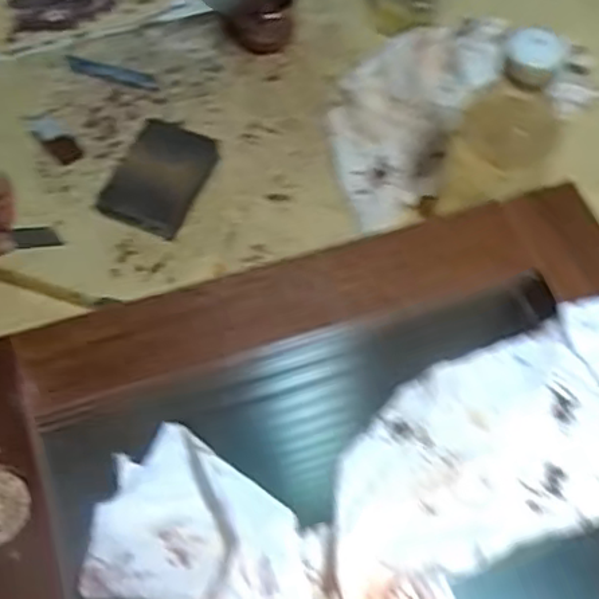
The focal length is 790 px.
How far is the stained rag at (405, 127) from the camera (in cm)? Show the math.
Opposite edges: (475, 20), (364, 233)
Real span across the line of sight ~ 21.4 cm
Apparent span = sqrt((475 - 364)**2 + (233 - 20)**2) = 240 px
Depth = focal length * real span / apparent span = 790 * 21.4 / 240 = 70.4 cm
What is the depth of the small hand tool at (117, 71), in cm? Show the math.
Opposite edges: (66, 61), (158, 84)
Real span across the line of sight ~ 9.0 cm
Apparent span = sqrt((158 - 66)**2 + (84 - 61)**2) = 95 px
Depth = focal length * real span / apparent span = 790 * 9.0 / 95 = 74.8 cm
